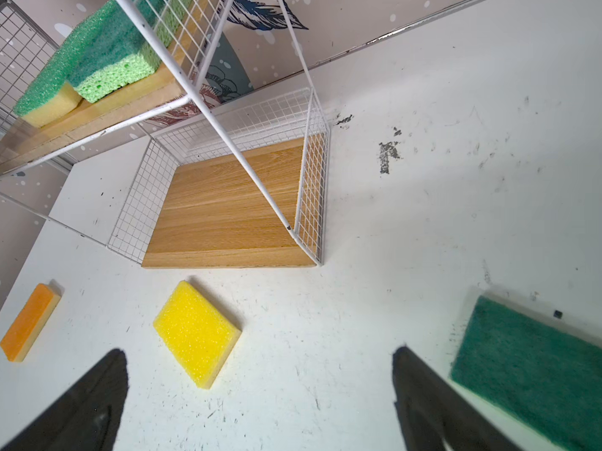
The orange sponge near x=22, y=334 sits toward which compass direction, west or east, if this photo was taken with the camera level and looking south?
[A] west [B] east
[B] east

In this photo, which way should my eyes move to go from the green sponge near x=591, y=399 to the yellow sponge near x=197, y=332, right or left?
[A] right [B] left
[B] left

If an ultrasonic sensor beside the lens pinged both, which echo would return first: the orange sponge near x=22, y=334 or the green sponge near x=591, y=399?
[A] the orange sponge [B] the green sponge
[B] the green sponge

Does nudging the orange sponge near x=22, y=334 on its right side, as the camera sees it, move it farther or closer, relative to the green sponge near x=591, y=399?
[A] closer [B] farther
[B] farther

